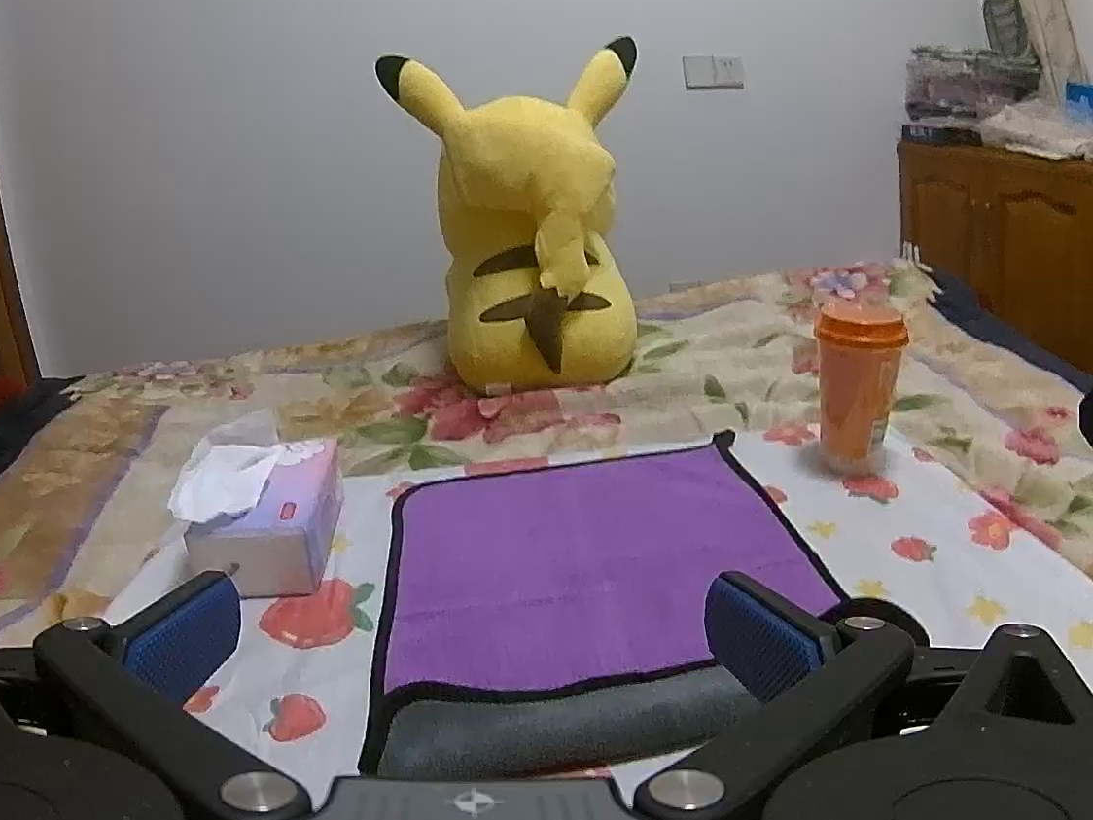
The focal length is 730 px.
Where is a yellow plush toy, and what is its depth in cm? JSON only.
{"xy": [527, 200], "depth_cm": 78.7}
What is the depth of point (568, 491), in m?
0.59
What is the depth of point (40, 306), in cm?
179.6
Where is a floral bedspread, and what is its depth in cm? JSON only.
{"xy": [73, 520], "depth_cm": 62.4}
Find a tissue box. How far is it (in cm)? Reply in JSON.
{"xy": [273, 552], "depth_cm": 47.8}
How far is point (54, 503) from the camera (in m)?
0.65
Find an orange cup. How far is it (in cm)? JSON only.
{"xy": [862, 340], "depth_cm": 51.2}
